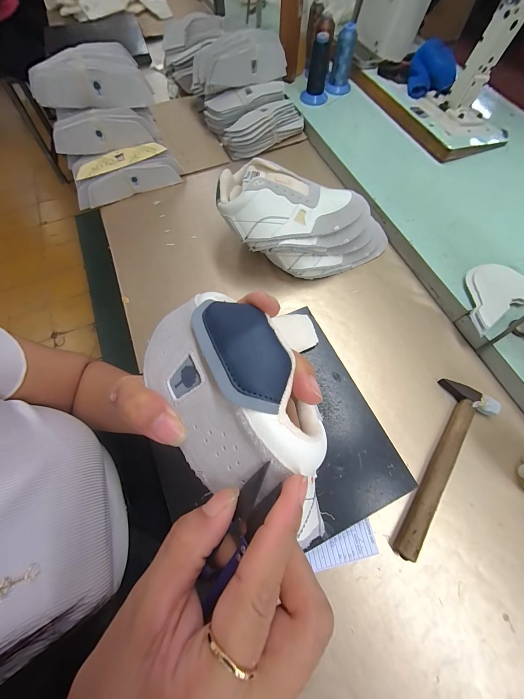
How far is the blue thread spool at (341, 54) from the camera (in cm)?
63.7
